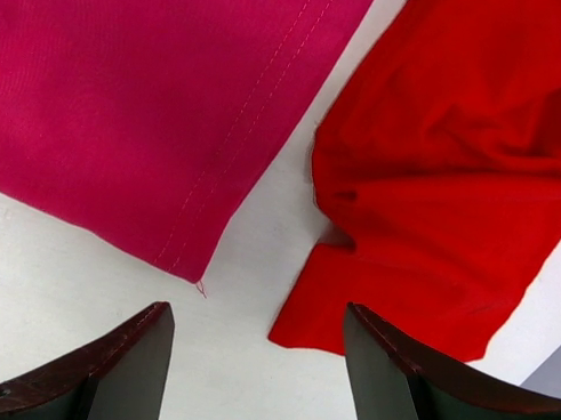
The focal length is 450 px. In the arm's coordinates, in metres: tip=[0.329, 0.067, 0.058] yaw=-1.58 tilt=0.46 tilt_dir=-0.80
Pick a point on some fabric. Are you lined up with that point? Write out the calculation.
Fabric: pixel (473, 132)
Going straight down, the gripper lands at: (218, 245)
Gap right in the image ≈ 0.115 m
Gap up in the image ≈ 0.037 m
Image right, in the arm's axes = (cos(yaw), sin(yaw)) = (cos(-1.58), sin(-1.58)) = (-0.009, -1.000)
Image up, in the arm's axes = (-sin(yaw), cos(yaw)) = (1.000, -0.009)
Move = gap right · image right + gap up · image up = 0.115 · (-0.009, -1.000) + 0.037 · (1.000, -0.009) = (0.036, -0.115) m
New position = tip + move = (0.329, 0.067) + (0.036, -0.115) = (0.365, -0.048) m
Length of the move = √(0.036² + (-0.115)²) = 0.121 m
Lined up (within 0.02 m)? 0.121 ≥ 0.02, so no
